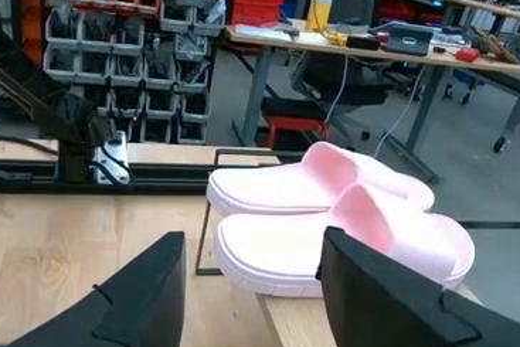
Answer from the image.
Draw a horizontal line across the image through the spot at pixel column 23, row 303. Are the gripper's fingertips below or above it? above
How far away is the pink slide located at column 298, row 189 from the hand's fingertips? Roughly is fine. 14 inches
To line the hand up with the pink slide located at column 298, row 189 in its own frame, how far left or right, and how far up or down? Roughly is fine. 3 inches to the right, 5 inches down
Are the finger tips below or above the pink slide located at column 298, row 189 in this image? below
